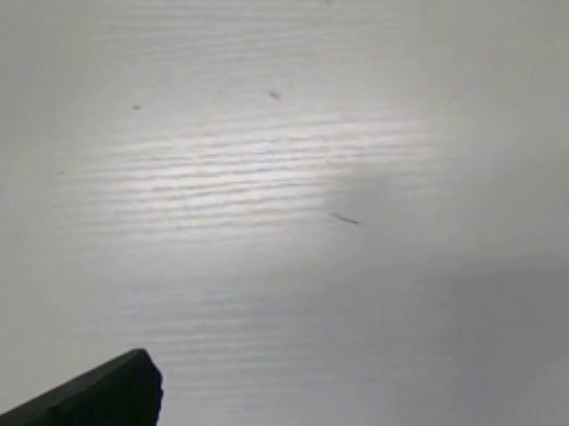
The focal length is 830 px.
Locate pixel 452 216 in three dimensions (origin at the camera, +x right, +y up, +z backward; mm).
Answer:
(70, -1, -337)

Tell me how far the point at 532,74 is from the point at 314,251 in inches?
4.57

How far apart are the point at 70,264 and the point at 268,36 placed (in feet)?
0.402

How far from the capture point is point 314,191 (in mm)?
342

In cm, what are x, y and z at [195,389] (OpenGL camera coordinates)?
(-3.6, -7.4, -34.8)

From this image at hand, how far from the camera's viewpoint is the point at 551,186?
333 millimetres

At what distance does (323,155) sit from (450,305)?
0.268ft

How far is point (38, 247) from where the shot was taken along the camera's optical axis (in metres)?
0.352

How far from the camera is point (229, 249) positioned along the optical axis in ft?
1.134

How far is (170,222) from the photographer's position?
347mm

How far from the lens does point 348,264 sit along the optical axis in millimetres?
341

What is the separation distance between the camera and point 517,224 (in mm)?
334

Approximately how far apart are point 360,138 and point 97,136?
0.106m

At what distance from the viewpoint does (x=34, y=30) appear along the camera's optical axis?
0.351 metres

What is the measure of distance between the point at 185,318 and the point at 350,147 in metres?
0.098

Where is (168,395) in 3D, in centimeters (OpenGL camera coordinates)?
(-4.7, -7.6, -34.9)

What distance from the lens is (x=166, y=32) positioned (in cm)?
34.6

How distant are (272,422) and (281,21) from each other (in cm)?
16.5
